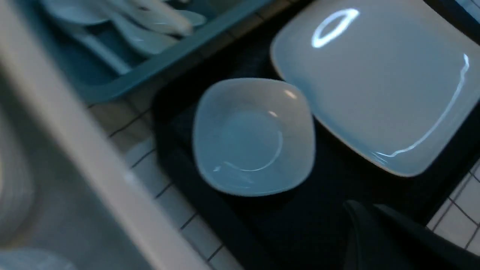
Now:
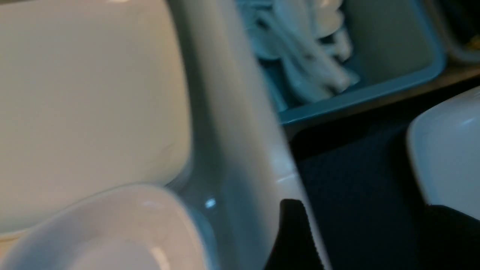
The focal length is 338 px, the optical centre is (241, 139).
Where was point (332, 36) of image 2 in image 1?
out of view
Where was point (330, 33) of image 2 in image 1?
out of view
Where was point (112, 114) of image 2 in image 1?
out of view
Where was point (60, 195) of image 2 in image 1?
out of view
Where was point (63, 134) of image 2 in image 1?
out of view
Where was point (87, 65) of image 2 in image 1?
out of view
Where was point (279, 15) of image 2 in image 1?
out of view
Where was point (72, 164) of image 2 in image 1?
out of view
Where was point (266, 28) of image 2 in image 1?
out of view
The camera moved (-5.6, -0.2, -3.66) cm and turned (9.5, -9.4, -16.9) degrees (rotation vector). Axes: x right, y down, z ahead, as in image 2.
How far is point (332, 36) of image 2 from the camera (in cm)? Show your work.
Same point in image 1: out of view, so can't triangulate
Depth ≈ 46.8 cm
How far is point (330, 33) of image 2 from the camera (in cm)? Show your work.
Same point in image 1: out of view, so can't triangulate
Depth ≈ 46.0 cm
